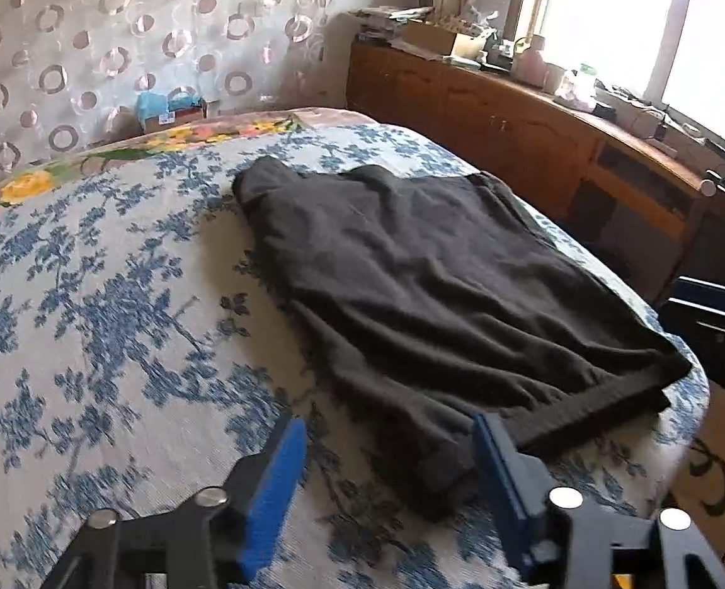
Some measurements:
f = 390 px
<question>What is the distance between the camera and the point at [415, 143]?</question>
<answer>42.1 centimeters</answer>
<question>please estimate depth for the point at [430, 93]</question>
<answer>151.0 centimeters</answer>
<question>Is the point at [533, 325] farther from the camera than the point at [349, 380], or is it the other way around?</question>
<answer>the point at [533, 325]</answer>
<question>From where the camera sits, does the point at [155, 297] lie nearer than the point at [498, 131]? Reply YES or NO.</question>
<answer>YES</answer>
<question>How far from the camera would you say the point at [230, 293] is?</question>
<answer>21.1 centimeters</answer>
